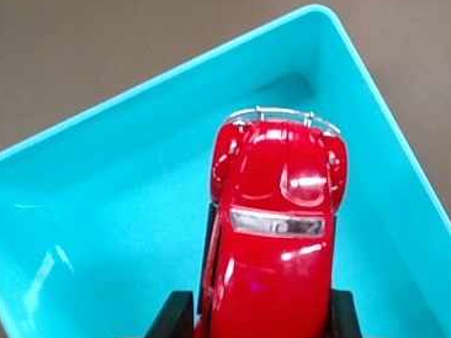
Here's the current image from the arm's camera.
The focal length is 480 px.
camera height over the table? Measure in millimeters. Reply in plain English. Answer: The camera is at 372 millimetres.
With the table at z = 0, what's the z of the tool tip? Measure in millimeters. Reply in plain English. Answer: The tips are 202 millimetres up.
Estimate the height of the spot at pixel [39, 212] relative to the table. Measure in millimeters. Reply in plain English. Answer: It's 16 millimetres up.
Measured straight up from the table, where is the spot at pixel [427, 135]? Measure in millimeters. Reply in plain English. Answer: Its height is 0 millimetres.
